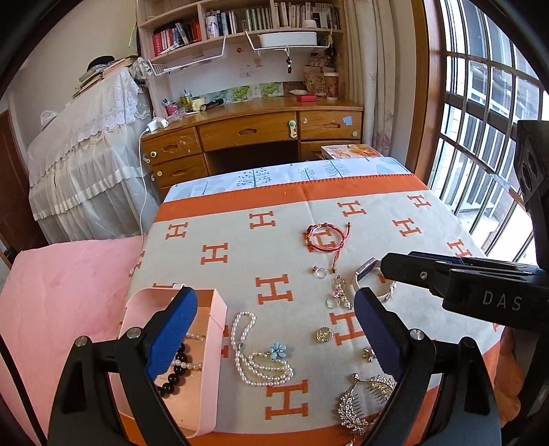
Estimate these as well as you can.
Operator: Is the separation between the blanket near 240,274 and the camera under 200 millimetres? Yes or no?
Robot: No
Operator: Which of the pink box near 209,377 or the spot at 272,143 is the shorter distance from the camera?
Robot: The pink box near 209,377
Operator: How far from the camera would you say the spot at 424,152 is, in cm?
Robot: Approx. 71.2 centimetres
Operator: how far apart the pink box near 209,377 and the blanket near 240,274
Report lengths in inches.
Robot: Approx. 6.2 inches
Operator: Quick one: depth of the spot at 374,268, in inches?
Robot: Approx. 11.2 inches
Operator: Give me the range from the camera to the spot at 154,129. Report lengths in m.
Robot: Approx. 0.937 metres
